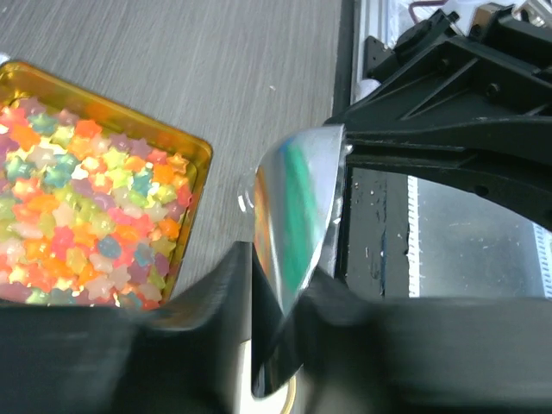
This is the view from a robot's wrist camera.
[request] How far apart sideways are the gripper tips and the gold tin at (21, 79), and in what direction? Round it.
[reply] left 20 cm
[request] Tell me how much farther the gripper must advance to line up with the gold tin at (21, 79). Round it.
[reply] roughly 17 cm
